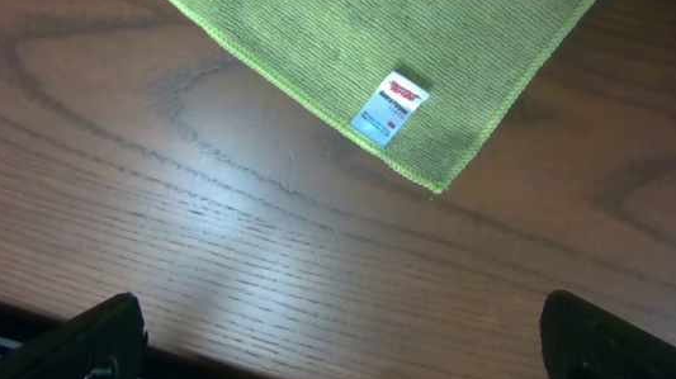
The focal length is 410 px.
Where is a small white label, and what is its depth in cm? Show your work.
Position in the image: (390, 108)
Opposite edges: (367, 138), (411, 82)
Size in pixels = sqrt((411 - 367)**2 + (138 - 82)**2) = 71 px
Physical size ~ 3.5 cm
Distance from the camera = focal length * physical size / size in pixels = 410 * 3.5 / 71 = 20.2 cm
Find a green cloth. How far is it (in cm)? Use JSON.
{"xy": [365, 23], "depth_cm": 19.9}
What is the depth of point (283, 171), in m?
0.224
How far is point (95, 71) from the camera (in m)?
0.221
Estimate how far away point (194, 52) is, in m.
0.213
